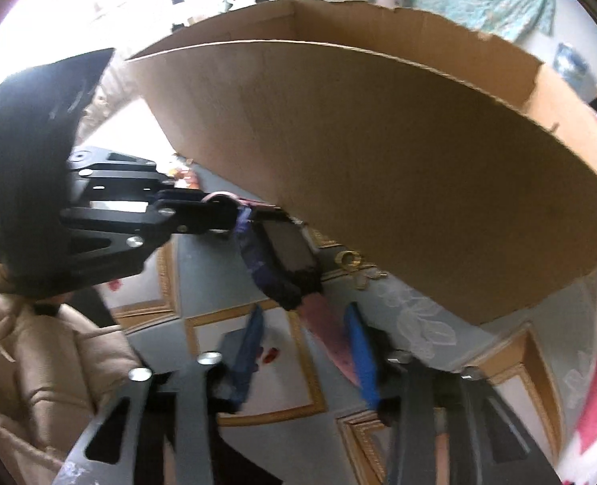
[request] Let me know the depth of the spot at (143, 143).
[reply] About 233 mm from the camera.
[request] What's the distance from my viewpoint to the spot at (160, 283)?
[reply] About 141 mm.
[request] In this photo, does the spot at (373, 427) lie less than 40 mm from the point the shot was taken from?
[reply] No.
